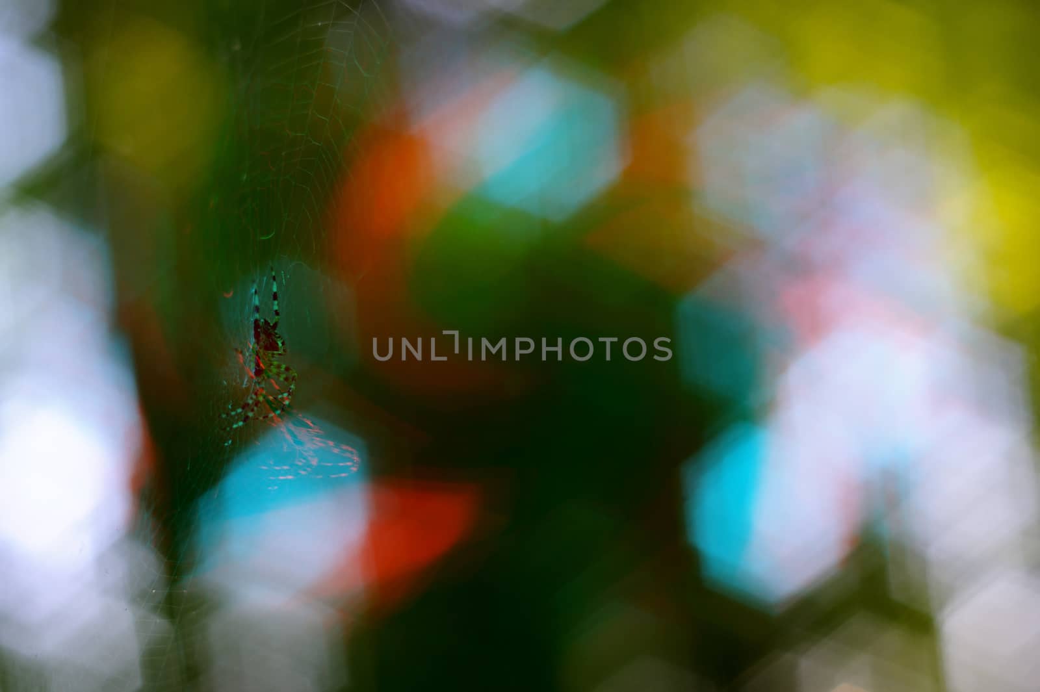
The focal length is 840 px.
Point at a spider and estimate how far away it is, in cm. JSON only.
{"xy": [262, 369], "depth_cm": 15.0}
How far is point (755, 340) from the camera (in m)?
0.20
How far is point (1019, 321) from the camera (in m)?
0.19
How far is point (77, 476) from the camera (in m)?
0.18
